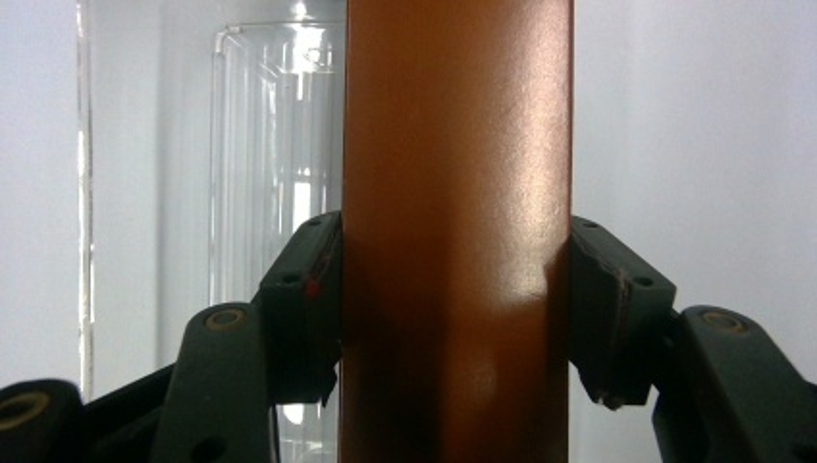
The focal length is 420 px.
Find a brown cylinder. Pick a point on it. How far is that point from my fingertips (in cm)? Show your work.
Where the fingertips would meet: at (444, 259), depth ≈ 11.4 cm
Brown cylinder: at (457, 155), depth ≈ 8.6 cm
Ahead = object depth − fingertip depth = 8.6 − 11.4 = -2.8 cm
Right of the fingertips ≈ 0.0 cm
Down from the fingertips ≈ -2.3 cm
Straight-line distance = √(ahead² + right² + down²) = √((-2.8)² + 0.0² + (-2.3)²) = 3.6 cm
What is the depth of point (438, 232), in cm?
8.7
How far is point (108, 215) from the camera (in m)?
0.231
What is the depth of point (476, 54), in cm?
8.6
